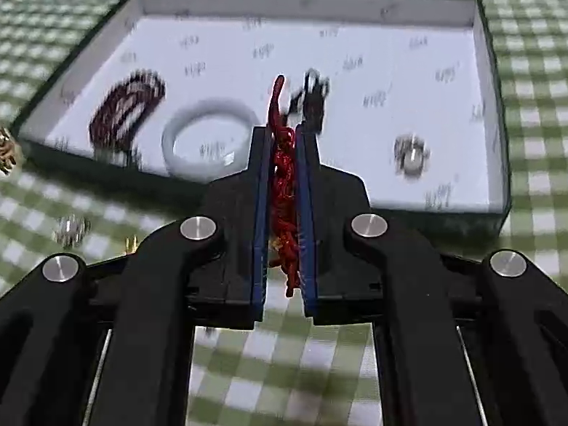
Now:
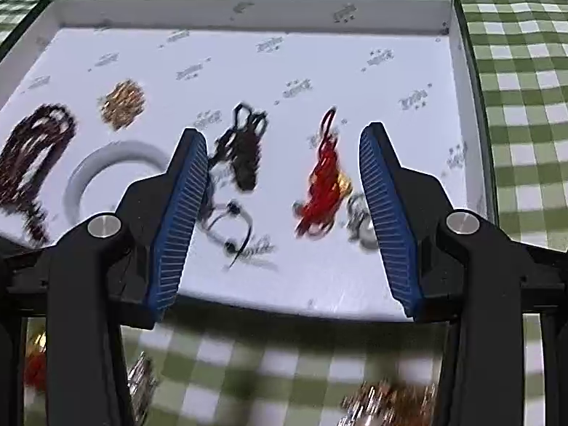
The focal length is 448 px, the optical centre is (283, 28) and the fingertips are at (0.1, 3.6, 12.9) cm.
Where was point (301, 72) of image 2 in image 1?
[355, 52]
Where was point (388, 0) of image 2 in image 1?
[424, 0]
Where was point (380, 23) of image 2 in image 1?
[418, 17]
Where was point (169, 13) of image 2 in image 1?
[242, 5]
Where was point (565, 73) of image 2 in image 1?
out of view
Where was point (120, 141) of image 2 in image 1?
[206, 99]
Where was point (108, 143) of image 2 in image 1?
[196, 101]
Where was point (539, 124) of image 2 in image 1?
[549, 123]
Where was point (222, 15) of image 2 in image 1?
[288, 8]
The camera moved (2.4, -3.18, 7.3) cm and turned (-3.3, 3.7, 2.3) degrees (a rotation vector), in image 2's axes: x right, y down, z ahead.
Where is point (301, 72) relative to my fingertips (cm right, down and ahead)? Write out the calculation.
Match in image 1: (355, 52)
Lens distortion: small
Without the rotation = (355, 52) rotated by (3.3, -3.7, -2.3) degrees = (326, 24)
Parallax in y = 24 − 72 = -48 px
Pixels from centre = 24 − 28 = -4 px
Depth = (focal length × move down − pixels from centre × move ahead) / parallax = (448 × (-3.18) − (-4) × 7.3) / (-48) = (-1424.64 − (-29.2)) / (-48) = -1395.44 / (-48) = 29.1 cm
Right of the camera = (x − centre x) × depth / focal length = (301 − 283) × 29.1 / 448 = 1.2 cm
Down from the camera = (y − centre y) × depth / focal length = (72 − 28) × 29.1 / 448 = 2.9 cm
From the fingertips = (right, down, depth) − fingertips = (1.2, 2.9, 29.1) − (0.1, 3.6, 12.9) = (1.1, -0.7, 16.2) cm
Between the fingers? no
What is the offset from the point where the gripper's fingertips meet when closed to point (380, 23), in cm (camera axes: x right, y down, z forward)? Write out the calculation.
Match in image 1: (418, 17)
Lens distortion: small
Without the rotation = (418, 17) rotated by (3.3, -3.7, -2.3) degrees = (386, -13)
Parallax in y = -13 − 23 = -36 px
Pixels from centre = -13 − 28 = -41 px
Depth = (focal length × move down − pixels from centre × move ahead) / parallax = (448 × (-3.18) − (-41) × 7.3) / (-36) = (-1424.64 − (-299.3)) / (-36) = -1125.34 / (-36) = 31.3 cm
Right of the camera = (x − centre x) × depth / focal length = (380 − 283) × 31.3 / 448 = 6.8 cm
Down from the camera = (y − centre y) × depth / focal length = (23 − 28) × 31.3 / 448 = -0.3 cm
From the fingertips = (right, down, depth) − fingertips = (6.8, -0.3, 31.3) − (0.1, 3.6, 12.9) = (6.7, -3.9, 18.4) cm
Between the fingers? no
